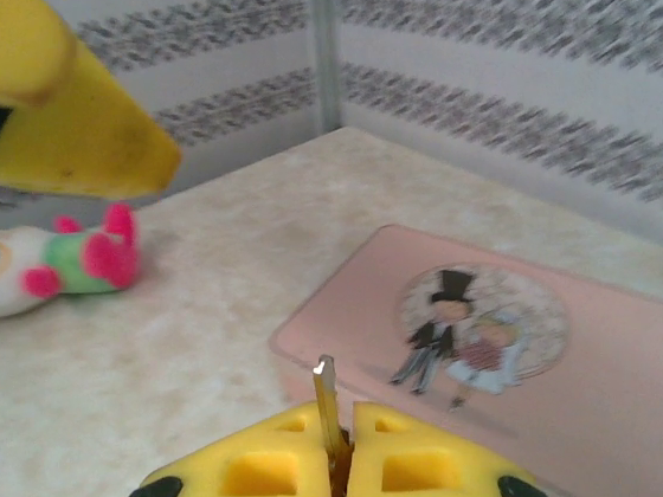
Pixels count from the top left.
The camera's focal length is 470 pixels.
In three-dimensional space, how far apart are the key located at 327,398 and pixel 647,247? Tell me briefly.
Best guess: 556 mm.
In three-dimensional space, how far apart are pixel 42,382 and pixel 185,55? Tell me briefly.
Best guess: 489 mm.
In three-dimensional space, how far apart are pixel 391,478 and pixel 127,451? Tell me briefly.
Best guess: 355 mm.
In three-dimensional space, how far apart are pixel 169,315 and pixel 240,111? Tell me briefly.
Best guess: 425 mm.
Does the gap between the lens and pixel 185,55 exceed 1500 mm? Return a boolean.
False
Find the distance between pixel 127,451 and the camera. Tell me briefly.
Close to 359 mm.
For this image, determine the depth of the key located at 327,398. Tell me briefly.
Approximately 73 mm.
